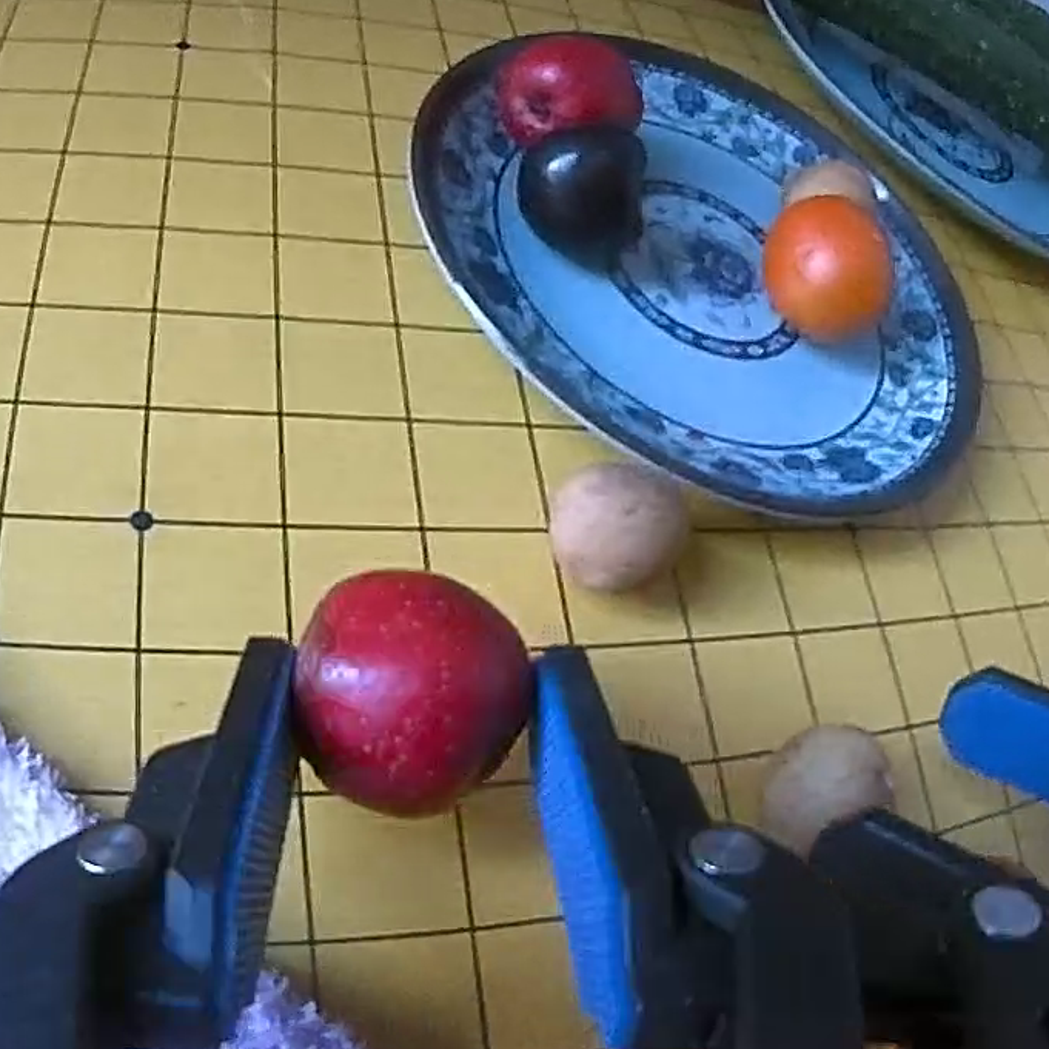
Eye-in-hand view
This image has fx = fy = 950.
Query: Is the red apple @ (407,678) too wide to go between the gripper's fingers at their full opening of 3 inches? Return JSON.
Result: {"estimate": false}
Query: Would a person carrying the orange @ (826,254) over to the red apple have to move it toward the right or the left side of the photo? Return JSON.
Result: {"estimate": "left"}
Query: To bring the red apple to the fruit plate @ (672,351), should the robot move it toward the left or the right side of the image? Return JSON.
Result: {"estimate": "right"}
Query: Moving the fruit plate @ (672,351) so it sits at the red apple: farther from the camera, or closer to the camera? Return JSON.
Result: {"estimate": "closer"}
